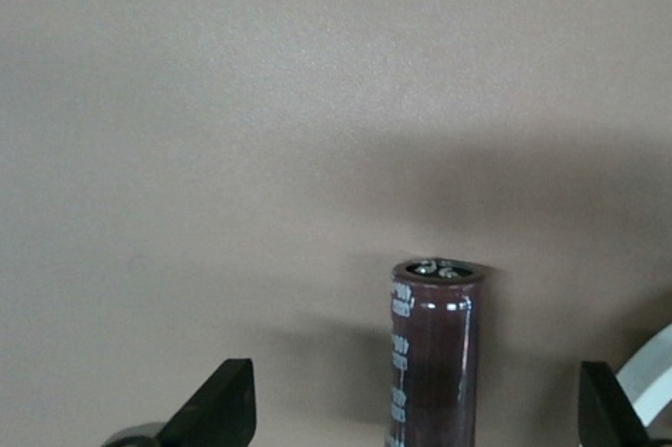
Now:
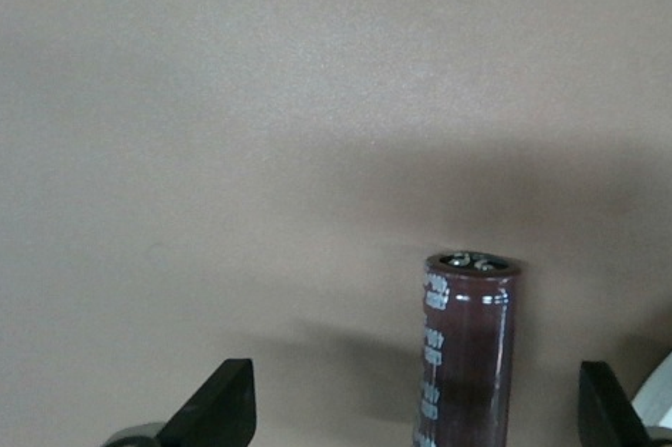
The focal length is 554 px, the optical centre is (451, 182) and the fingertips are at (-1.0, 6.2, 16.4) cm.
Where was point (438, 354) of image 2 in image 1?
[404, 359]
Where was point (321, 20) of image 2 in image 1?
[310, 17]
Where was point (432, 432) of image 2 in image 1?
[401, 434]
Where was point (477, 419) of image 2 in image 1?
[444, 422]
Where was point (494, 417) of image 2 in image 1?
[461, 420]
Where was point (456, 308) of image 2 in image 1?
[420, 315]
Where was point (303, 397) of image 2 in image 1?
[286, 396]
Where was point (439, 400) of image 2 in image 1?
[406, 404]
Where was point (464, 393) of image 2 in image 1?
[430, 397]
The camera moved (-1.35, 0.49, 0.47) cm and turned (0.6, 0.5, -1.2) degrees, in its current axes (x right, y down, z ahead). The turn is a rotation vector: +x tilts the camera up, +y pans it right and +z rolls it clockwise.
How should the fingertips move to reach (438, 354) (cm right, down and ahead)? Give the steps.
Same point in image 1: (404, 359)
Lens distortion: small
Corrected for the turn = (404, 359) rotated by (-0.6, -0.5, 1.2) degrees = (395, 364)
Disparity in x = 395 - 438 = -43 px
Pixels from centre = 395 - 451 = -56 px
Depth = (focal length · move right - pixels from centre · move ahead) / disparity = (554 · (-1.35) - (-56) · 0.47) / (-43) = (-747.9 - (-26.32)) / (-43) = -721.58 / (-43) = 16.8 cm
Right of the camera = (x - centre x) · depth / focal length = (438 - 451) · 16.8 / 554 = -0.4 cm
Down from the camera = (y - centre y) · depth / focal length = (354 - 182) · 16.8 / 554 = 5.2 cm
From the fingertips = (right, down, depth) - fingertips = (-0.4, 5.2, 16.8) - (-1.0, 6.2, 16.4) = (0.6, -1.0, 0.4) cm
Would closing now pinch that exact spot? yes
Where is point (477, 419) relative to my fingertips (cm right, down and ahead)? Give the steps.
Same point in image 1: (444, 422)
Lens distortion: small
Corrected for the turn = (444, 422) rotated by (-0.6, -0.5, 1.2) degrees = (434, 429)
Disparity in x = 434 - 477 = -43 px
Pixels from centre = 434 - 451 = -17 px
Depth = (focal length · move right - pixels from centre · move ahead) / disparity = (554 · (-1.35) - (-17) · 0.47) / (-43) = (-747.9 - (-7.99)) / (-43) = -739.91 / (-43) = 17.2 cm
Right of the camera = (x - centre x) · depth / focal length = (477 - 451) · 17.2 / 554 = 0.8 cm
Down from the camera = (y - centre y) · depth / focal length = (419 - 182) · 17.2 / 554 = 7.4 cm
From the fingertips = (right, down, depth) - fingertips = (0.8, 7.4, 17.2) - (-1.0, 6.2, 16.4) = (1.8, 1.2, 0.8) cm
Would closing now pinch that exact spot? maybe
